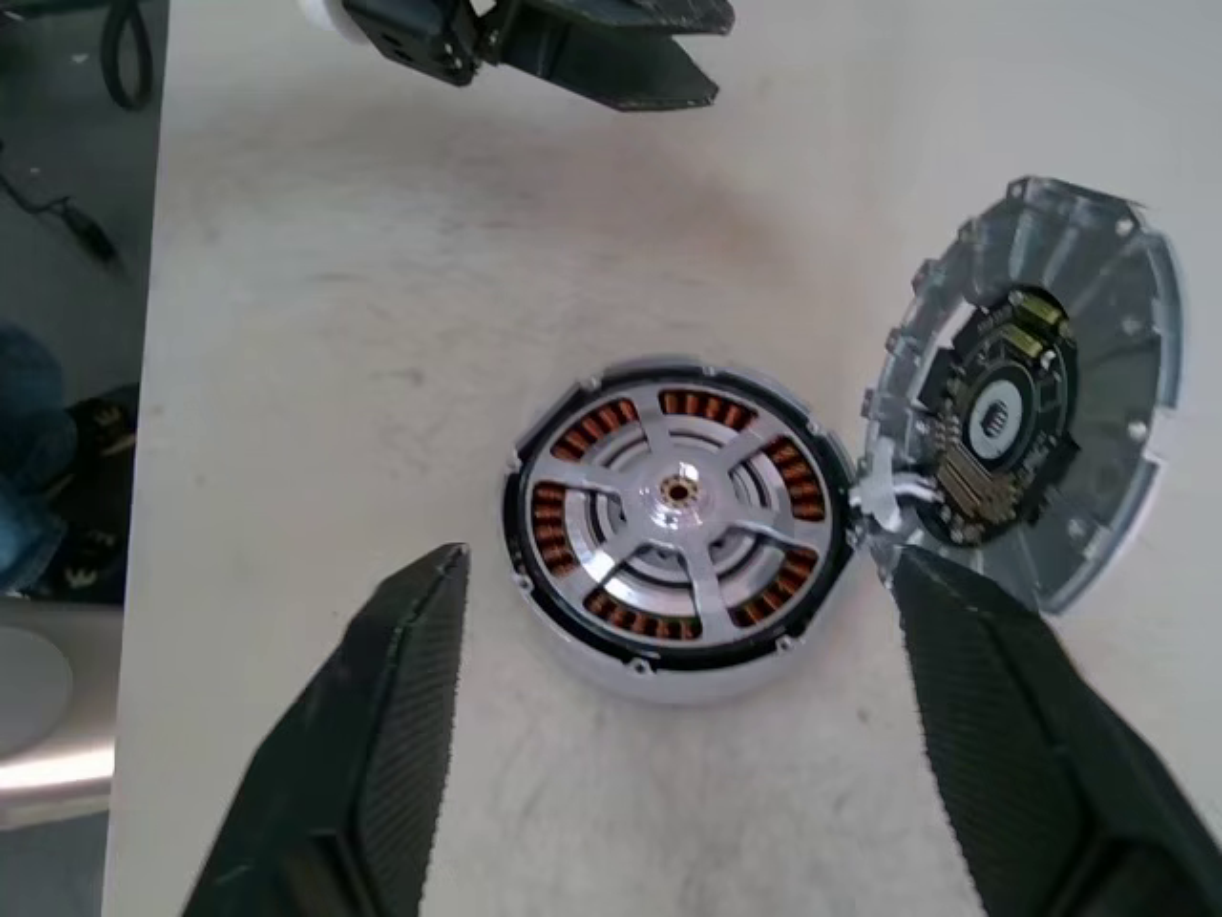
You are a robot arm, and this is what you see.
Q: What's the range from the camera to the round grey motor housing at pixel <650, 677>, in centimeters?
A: 17.1 centimeters
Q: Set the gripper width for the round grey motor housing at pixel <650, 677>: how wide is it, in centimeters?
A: 8.6 centimeters
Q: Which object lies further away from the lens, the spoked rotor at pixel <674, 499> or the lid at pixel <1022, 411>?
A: the spoked rotor
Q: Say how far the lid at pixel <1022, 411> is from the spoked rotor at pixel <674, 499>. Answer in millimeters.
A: 79 millimeters
